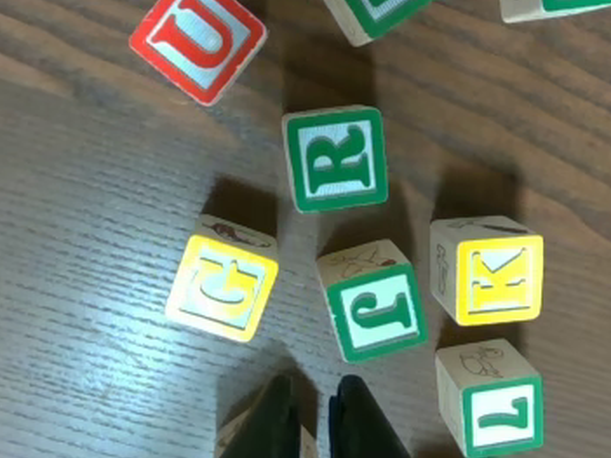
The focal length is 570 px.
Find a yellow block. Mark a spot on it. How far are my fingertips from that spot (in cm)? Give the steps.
Where the fingertips would meet: at (304, 408), depth ~ 9.5 cm
Yellow block: at (227, 276), depth ~ 18.1 cm
Ahead = object depth - fingertip depth = 18.1 - 9.5 = 8.6 cm
Right of the fingertips ~ -2.6 cm
Down from the fingertips ~ -1.2 cm
Total distance = sqrt(ahead**2 + right**2 + down**2) = sqrt(8.6**2 + (-2.6)**2 + (-1.2)**2) = 9.1 cm
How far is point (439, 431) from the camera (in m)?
0.235
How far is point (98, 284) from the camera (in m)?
0.208
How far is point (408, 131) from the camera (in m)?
0.208
